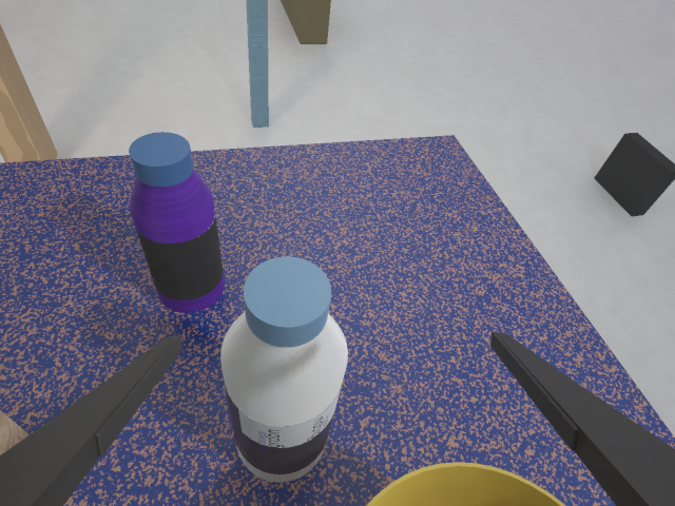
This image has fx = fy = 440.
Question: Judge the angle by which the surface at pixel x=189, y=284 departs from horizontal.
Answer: 90°

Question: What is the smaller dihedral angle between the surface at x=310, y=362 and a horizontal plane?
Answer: 65°

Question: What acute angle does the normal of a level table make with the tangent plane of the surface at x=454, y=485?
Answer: 5°

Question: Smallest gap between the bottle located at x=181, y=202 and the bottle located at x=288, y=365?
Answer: 0.075 meters

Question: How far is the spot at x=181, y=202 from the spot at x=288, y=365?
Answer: 0.124 meters

